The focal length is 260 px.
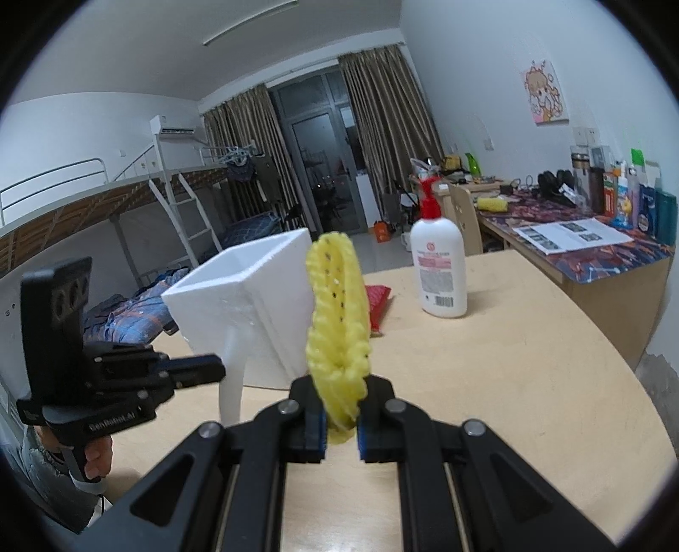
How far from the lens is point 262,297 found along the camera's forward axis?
26.3 centimetres

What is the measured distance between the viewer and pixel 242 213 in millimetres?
3808

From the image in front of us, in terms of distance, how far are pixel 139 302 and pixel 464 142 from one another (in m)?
3.017

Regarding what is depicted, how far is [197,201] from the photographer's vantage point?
1.859 m

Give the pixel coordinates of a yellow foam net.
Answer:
(337,327)

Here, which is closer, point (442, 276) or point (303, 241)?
point (442, 276)

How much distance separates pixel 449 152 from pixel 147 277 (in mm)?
3667

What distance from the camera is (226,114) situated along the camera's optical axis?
10.258ft

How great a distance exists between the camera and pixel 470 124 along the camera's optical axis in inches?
67.46

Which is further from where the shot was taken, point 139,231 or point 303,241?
point 139,231

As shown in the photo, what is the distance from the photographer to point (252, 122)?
123.86 inches

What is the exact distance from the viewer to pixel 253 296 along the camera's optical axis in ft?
0.830

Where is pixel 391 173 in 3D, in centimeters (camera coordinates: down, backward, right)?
(-156.8, -324.1, 69.0)

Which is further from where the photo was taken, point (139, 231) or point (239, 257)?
point (139, 231)

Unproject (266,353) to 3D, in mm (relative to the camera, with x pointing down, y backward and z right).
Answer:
(73, -283, -84)

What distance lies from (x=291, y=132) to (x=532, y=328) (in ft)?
13.179

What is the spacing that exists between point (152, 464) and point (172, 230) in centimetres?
325.4

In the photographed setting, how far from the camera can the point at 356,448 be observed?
0.215 m
